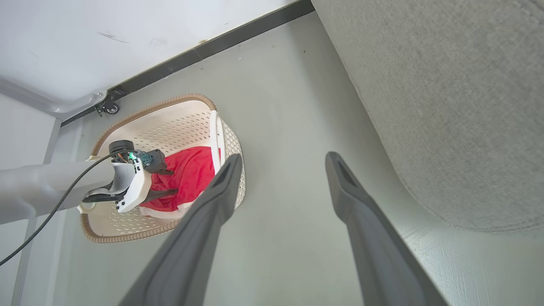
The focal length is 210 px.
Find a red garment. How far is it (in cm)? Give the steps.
Position in the image: (189, 162)
Opposite edges: (155, 210), (206, 146)
Span in the image = √((206 − 155)² + (210 − 146)²) = 82 px
Physical span ≈ 17.4 cm
Depth = focal length × physical span ÷ span in the image = 210 × 17.4 ÷ 82 = 44.6 cm
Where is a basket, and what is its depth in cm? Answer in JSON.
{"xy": [180, 123], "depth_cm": 44.3}
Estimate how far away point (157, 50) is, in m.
0.579
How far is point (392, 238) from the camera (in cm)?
6.2
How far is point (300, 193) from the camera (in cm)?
42.4
